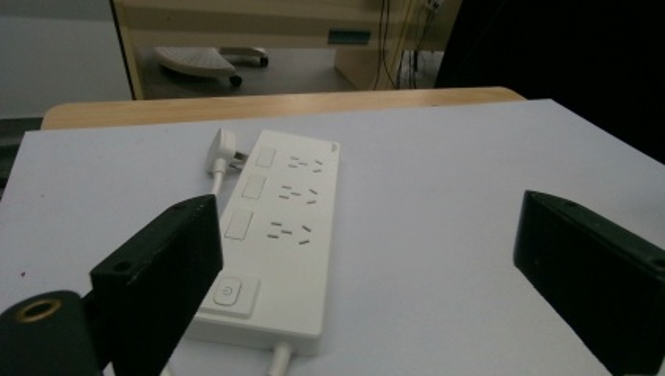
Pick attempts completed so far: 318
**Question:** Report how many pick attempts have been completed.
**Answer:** 318 pick attempts

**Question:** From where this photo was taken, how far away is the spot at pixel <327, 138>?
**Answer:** Around 412 mm

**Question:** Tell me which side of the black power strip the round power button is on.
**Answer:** The power strip is white, not black, and its power button is at the end nearest the camera.

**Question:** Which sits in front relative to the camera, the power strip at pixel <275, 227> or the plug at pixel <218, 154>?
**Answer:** The power strip

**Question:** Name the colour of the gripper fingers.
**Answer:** Black

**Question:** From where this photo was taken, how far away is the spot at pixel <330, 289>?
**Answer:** Around 255 mm

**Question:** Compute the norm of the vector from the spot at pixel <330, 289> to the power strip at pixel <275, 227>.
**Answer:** Around 62 mm

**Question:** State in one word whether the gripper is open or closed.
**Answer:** Open

